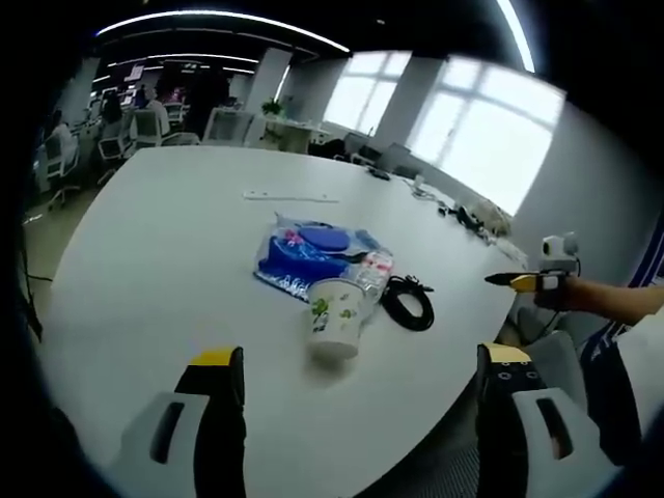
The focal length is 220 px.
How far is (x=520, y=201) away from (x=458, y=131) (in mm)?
1145

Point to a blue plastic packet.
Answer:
(306, 254)

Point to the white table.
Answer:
[155, 260]

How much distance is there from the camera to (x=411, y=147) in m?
2.687

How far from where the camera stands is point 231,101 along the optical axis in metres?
3.914

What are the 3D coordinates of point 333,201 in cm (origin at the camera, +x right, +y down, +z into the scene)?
(-6.2, -16.5, 65.4)

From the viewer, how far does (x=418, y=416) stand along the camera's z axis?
20.8cm

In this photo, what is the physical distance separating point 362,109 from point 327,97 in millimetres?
1251

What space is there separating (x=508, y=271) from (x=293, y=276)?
0.945 metres

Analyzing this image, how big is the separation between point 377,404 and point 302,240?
28.4cm

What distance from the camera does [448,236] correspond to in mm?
829

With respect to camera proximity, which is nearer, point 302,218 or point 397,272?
point 397,272

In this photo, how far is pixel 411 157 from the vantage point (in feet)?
8.774

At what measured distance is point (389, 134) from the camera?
2872mm

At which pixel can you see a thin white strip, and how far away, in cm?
(288, 197), 56.5 cm

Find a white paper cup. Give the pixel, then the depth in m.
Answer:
(334, 316), 0.226 m

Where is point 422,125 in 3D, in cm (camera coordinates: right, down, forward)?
(93.4, -178.0, 250.5)

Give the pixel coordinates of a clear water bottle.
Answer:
[368, 275]

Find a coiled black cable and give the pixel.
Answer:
(408,306)

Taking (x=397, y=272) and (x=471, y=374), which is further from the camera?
(x=397, y=272)

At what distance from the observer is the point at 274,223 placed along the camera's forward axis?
1.438 feet

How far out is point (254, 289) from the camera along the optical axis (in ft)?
0.928

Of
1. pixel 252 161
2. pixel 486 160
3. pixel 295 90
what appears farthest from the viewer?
pixel 295 90
